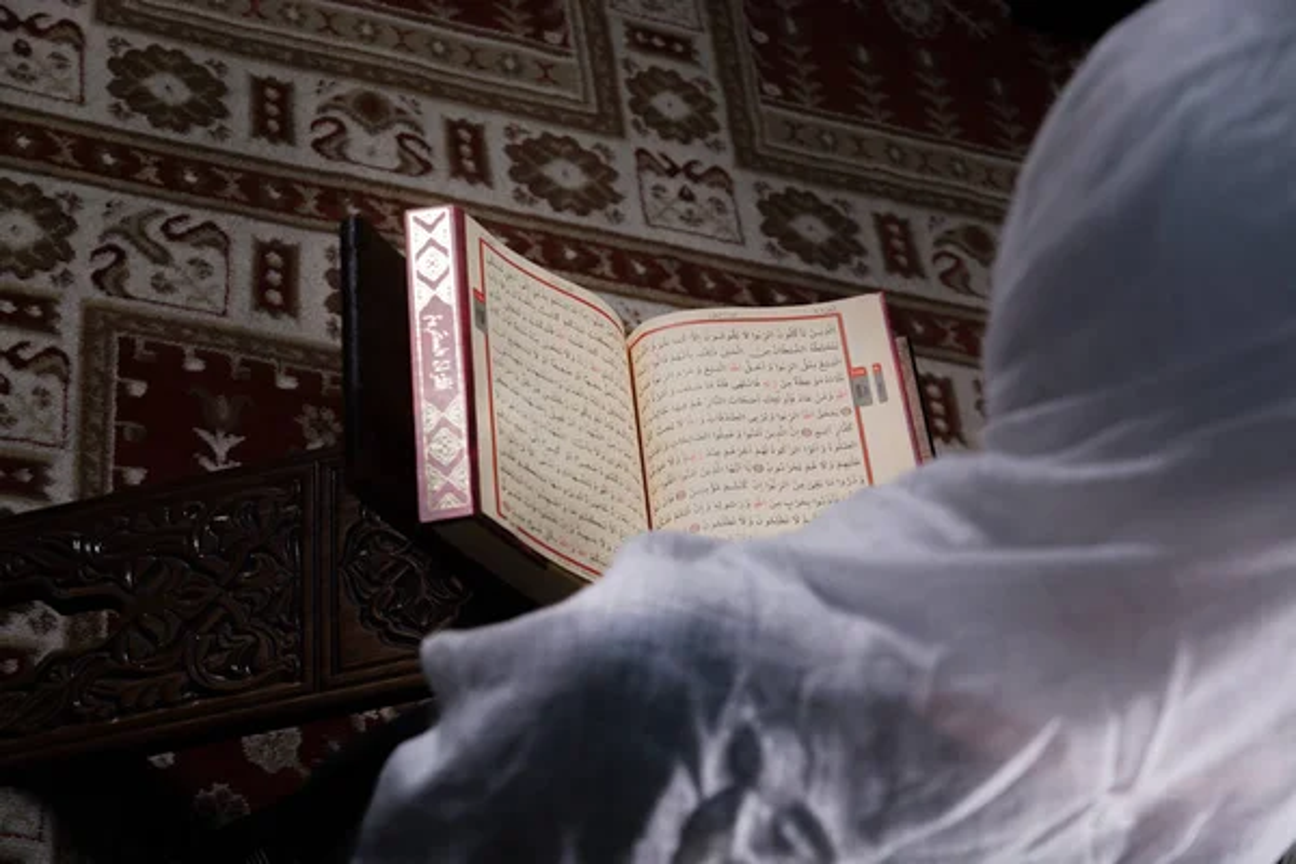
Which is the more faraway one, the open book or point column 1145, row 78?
open book
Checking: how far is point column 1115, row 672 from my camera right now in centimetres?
100.1
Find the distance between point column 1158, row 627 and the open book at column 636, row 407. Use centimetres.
63.7
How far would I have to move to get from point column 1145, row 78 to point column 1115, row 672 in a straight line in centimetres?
25.1
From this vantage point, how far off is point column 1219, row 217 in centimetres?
92.6
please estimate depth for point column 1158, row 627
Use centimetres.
99.1
